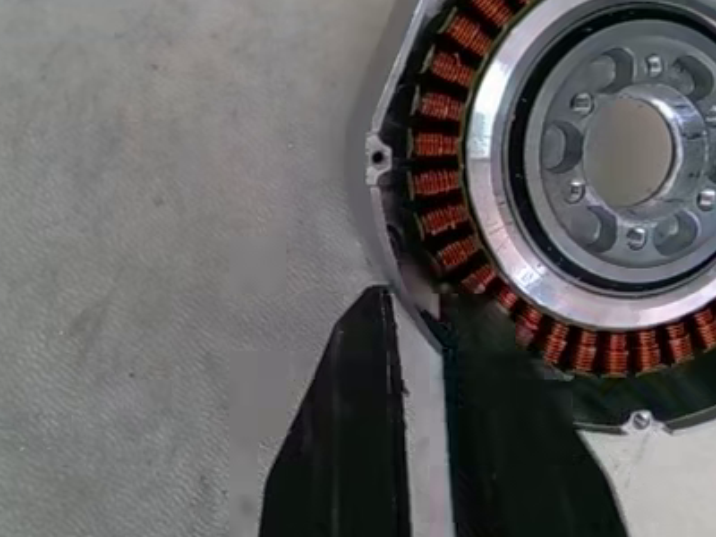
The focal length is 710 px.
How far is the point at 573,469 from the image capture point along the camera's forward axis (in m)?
0.069

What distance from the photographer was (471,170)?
0.355 ft

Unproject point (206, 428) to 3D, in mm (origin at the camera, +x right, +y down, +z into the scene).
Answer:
(-24, 25, 113)

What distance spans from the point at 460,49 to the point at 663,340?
5.8 cm

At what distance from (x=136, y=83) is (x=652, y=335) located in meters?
0.092

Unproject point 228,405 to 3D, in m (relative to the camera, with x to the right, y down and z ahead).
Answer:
(-0.021, 0.022, 0.115)

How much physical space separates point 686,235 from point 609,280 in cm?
1.7

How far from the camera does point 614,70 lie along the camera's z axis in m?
0.110

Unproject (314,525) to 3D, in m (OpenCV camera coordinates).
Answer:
(-0.004, 0.023, 0.065)

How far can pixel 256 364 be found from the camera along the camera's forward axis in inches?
4.60

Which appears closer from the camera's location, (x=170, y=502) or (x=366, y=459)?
(x=366, y=459)

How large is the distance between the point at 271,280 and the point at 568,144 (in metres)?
0.052

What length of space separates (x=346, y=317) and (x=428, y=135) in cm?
3.6

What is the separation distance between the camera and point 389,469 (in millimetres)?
69

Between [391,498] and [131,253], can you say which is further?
[131,253]

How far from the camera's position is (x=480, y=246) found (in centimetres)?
10.8

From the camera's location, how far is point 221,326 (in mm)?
114

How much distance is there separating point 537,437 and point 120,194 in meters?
0.071

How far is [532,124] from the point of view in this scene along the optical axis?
110 millimetres

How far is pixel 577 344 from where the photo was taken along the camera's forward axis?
0.114 m

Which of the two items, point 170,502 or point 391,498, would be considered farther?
point 170,502
